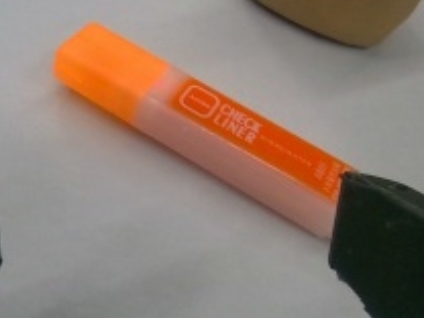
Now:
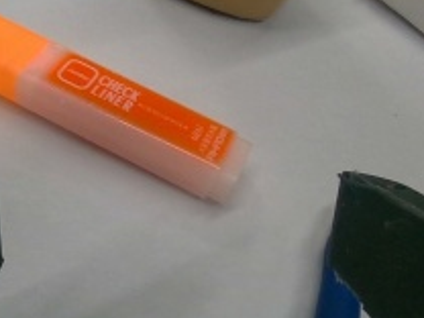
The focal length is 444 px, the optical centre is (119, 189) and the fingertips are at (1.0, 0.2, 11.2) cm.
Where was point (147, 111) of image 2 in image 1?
[270, 144]
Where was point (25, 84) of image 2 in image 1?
[146, 108]
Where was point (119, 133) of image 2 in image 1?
[240, 165]
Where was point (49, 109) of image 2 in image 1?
[170, 135]
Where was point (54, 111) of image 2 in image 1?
[174, 138]
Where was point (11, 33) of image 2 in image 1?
[130, 54]
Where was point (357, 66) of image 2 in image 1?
out of view
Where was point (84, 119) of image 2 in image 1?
[206, 148]
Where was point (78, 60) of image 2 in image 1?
[199, 86]
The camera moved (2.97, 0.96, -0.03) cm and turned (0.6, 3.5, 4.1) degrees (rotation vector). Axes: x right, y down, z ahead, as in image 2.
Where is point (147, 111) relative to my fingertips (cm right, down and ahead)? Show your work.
Match in image 1: (270, 144)
Lens distortion: small
Corrected for the turn = (270, 144) rotated by (-0.6, -3.5, -4.1) degrees = (237, 140)
Shift in x = 237 − 147 = 90 px
Pixels from centre = 237 − 119 = 118 px
Depth = (focal length × move right − pixels from centre × move ahead) / shift = (444 × 2.97 − 118 × (-0.03)) / 90 = (1318.68 − (-3.54)) / 90 = 1322.22 / 90 = 14.7 cm
Right of the camera = (x − centre x) × depth / focal length = (147 − 119) × 14.7 / 444 = 0.9 cm
Down from the camera = (y − centre y) × depth / focal length = (111 − 189) × 14.7 / 444 = -2.6 cm
Offset = (right, down, depth) − fingertips = (0.9, -2.6, 14.7) − (1.0, 0.2, 11.2) = (-0.1, -2.8, 3.5) cm
Would closing now pinch that exact spot? no
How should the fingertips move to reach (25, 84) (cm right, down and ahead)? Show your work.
Match in image 1: (146, 108)
Lens distortion: small
Corrected for the turn = (146, 108) rotated by (-0.6, -3.5, -4.1) degrees = (113, 112)
Shift in x = 113 − 25 = 88 px
Pixels from centre = 113 − 119 = -6 px
Depth = (focal length × move right − pixels from centre × move ahead) / shift = (444 × 2.97 − (-6) × (-0.03)) / 88 = (1318.68 − 0.18) / 88 = 1318.5 / 88 = 15.0 cm
Right of the camera = (x − centre x) × depth / focal length = (25 − 119) × 15.0 / 444 = -3.2 cm
Down from the camera = (y − centre y) × depth / focal length = (84 − 189) × 15.0 / 444 = -3.5 cm
Offset = (right, down, depth) − fingertips = (-3.2, -3.5, 15.0) − (1.0, 0.2, 11.2) = (-4.2, -3.7, 3.8) cm
Would closing now pinch that exact spot? no
